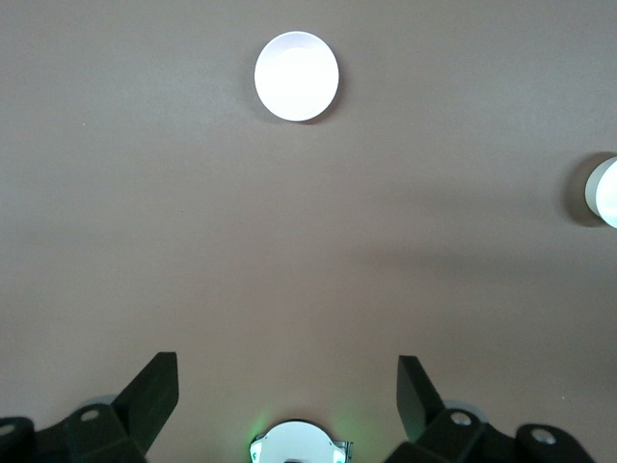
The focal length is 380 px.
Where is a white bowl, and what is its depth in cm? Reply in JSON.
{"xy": [296, 68], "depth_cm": 56.2}
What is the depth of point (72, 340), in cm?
70.9
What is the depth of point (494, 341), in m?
0.656
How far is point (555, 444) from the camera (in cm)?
9.4
